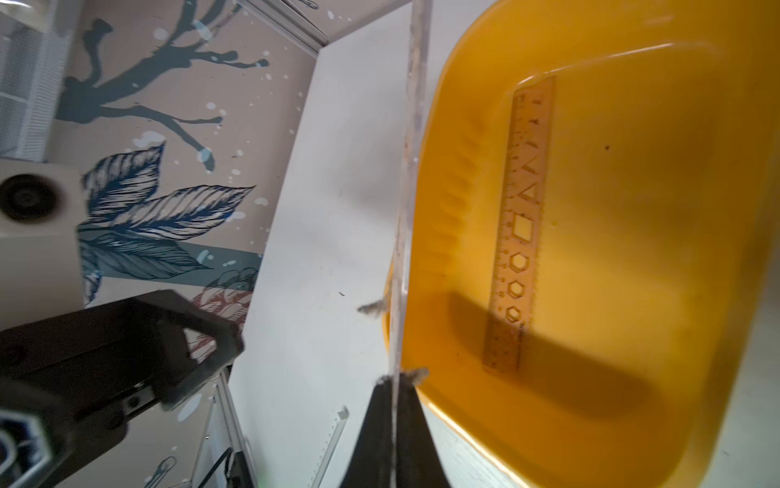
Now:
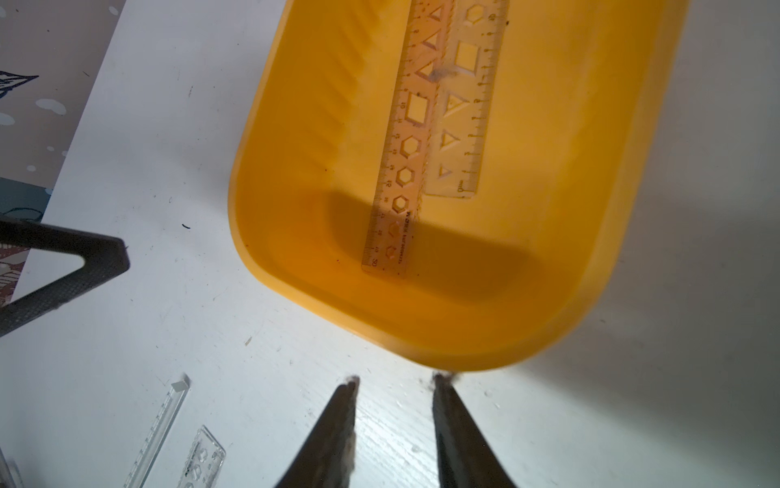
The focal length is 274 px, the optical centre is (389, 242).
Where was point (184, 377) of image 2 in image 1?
[345, 408]
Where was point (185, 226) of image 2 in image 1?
[341, 293]
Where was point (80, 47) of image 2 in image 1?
[276, 162]
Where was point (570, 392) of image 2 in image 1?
out of view
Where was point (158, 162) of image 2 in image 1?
[322, 244]
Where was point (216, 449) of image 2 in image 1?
hidden
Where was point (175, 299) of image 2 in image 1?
[337, 348]
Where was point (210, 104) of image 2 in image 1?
[354, 203]
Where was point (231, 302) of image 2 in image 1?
[374, 358]
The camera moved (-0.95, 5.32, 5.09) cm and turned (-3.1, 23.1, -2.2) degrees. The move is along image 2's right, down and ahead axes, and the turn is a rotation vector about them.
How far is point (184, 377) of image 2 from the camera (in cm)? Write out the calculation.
Match in image 1: (345, 408)
Lens distortion: small, but non-square pixels can throw off triangulation
Estimated depth: about 22.1 cm
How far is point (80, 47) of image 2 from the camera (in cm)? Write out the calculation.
Match in image 1: (276, 162)
Lens distortion: small, but non-square pixels can throw off triangulation
Estimated depth: about 38.2 cm
